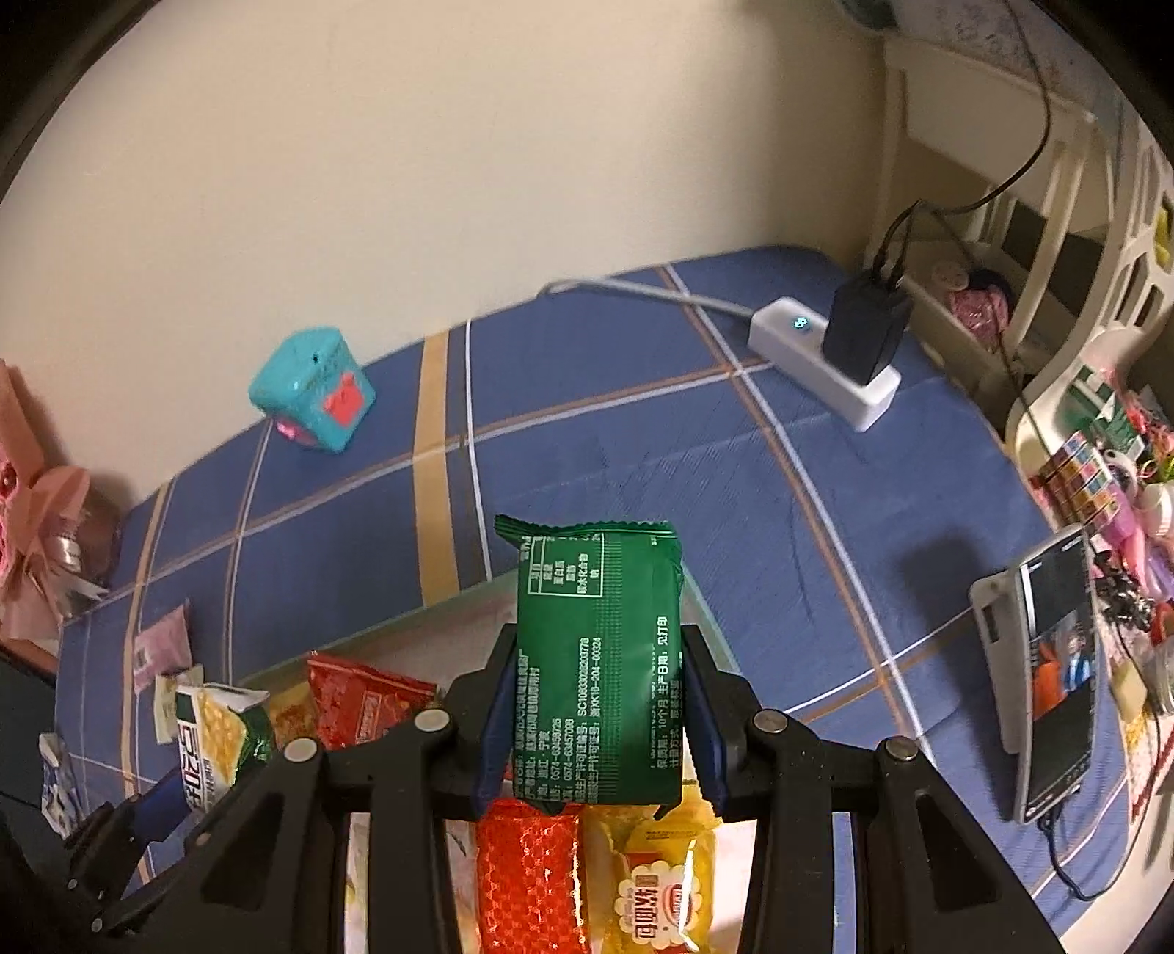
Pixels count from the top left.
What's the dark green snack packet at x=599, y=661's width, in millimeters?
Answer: It's about 39 millimeters across.
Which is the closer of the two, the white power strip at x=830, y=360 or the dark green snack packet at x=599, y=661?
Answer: Looks like the dark green snack packet.
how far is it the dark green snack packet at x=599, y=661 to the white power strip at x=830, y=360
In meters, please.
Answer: 0.266 meters or so.
